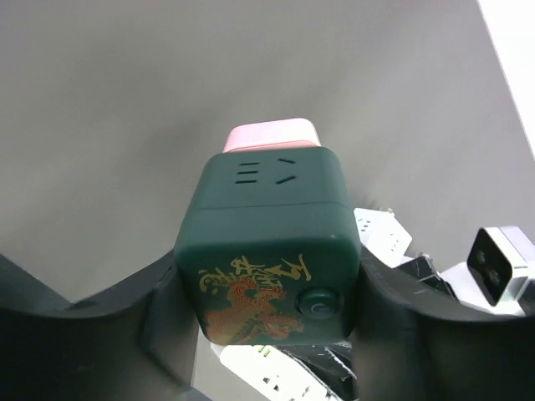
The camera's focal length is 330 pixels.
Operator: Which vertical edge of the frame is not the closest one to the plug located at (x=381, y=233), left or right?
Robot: left
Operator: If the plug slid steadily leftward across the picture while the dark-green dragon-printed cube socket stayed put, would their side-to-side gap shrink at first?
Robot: yes
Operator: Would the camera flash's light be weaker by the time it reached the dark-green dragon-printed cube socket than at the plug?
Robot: no
